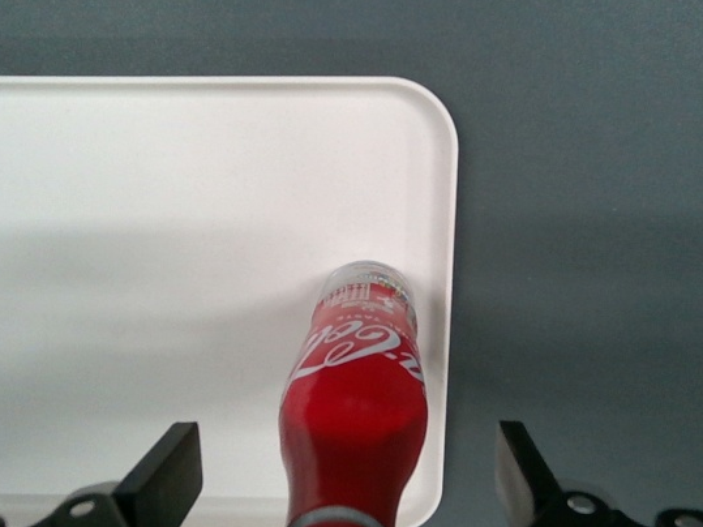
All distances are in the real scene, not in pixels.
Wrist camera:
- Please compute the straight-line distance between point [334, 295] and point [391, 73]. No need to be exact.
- 11 cm.
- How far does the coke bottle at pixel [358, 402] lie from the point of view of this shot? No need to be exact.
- 15 cm.
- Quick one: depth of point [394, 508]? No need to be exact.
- 13 cm.
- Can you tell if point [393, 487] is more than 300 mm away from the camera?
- No.
